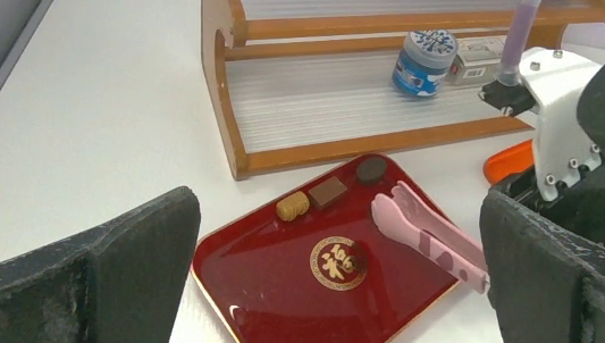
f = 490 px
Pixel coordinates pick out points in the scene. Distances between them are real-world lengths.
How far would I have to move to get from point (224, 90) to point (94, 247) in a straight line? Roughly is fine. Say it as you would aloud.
seventeen inches
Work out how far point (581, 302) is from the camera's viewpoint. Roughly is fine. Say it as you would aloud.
three inches
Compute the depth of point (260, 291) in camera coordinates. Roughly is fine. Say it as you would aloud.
eighteen inches
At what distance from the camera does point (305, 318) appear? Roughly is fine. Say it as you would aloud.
seventeen inches
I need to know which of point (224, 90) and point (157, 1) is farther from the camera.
point (157, 1)
